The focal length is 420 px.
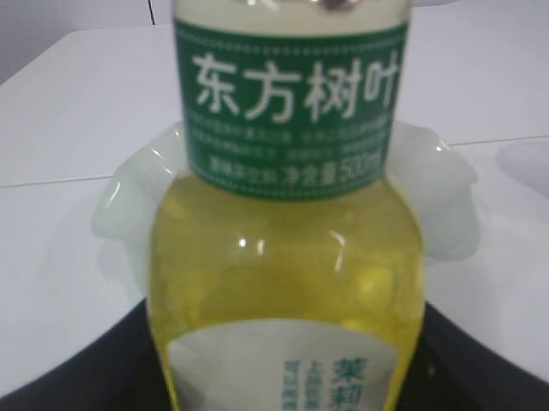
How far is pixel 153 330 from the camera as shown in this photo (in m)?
0.089

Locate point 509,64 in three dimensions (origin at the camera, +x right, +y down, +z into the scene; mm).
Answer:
(303, -164, 550)

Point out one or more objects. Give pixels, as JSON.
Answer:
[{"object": "bottle", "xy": [288, 256]}]

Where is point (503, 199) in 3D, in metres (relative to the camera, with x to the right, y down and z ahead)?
(0.165, 0.006, 0.307)

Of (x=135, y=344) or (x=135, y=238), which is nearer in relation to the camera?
(x=135, y=344)

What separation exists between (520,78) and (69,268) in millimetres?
520

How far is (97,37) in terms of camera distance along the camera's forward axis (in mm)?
794

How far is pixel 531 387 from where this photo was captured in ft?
0.219

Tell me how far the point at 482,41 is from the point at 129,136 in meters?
0.535

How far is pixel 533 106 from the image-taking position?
1.444 ft

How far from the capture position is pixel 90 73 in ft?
2.019

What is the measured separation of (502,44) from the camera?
0.621 meters

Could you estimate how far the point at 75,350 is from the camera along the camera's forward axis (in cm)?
22.0

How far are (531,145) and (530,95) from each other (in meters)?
0.129

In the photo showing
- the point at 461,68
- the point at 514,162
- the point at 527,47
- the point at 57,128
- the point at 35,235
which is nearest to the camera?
the point at 35,235

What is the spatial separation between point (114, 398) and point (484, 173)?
0.335 m

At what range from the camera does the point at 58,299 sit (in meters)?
0.251

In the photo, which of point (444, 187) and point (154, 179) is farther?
point (444, 187)
